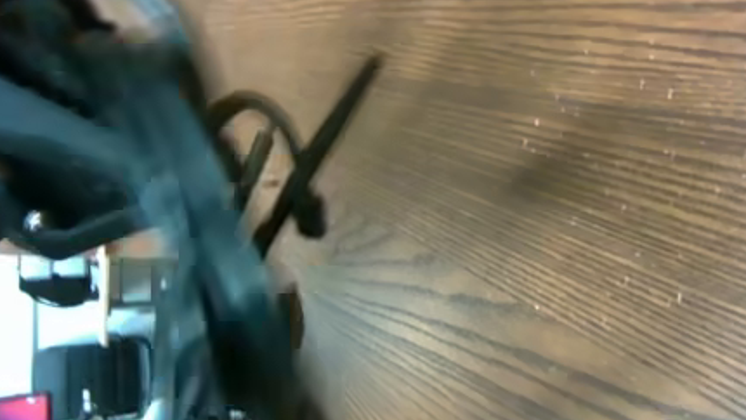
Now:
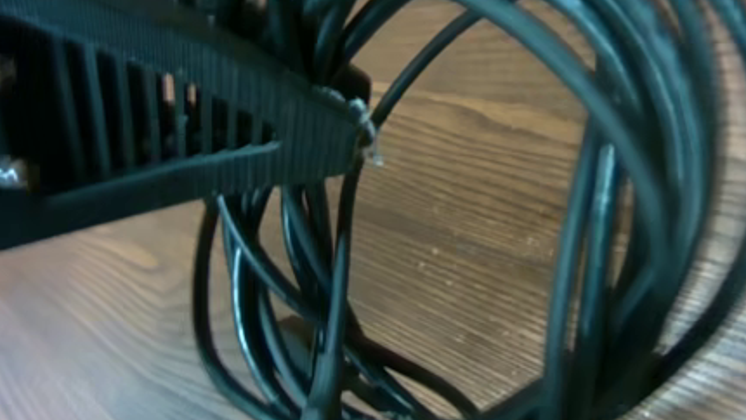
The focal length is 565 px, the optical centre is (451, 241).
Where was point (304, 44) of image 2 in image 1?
moved
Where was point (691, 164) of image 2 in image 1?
moved
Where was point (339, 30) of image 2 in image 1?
moved
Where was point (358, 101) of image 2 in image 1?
moved
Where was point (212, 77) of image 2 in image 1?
moved
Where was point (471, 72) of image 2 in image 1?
out of view
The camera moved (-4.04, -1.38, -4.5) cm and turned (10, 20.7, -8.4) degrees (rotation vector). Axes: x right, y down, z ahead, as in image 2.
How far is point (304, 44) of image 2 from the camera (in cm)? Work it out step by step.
Same point in image 1: it moved, so can't triangulate
Estimated depth ≈ 11.1 cm
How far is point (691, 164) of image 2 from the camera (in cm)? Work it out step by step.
Same point in image 1: it moved, so can't triangulate
Estimated depth ≈ 7.9 cm
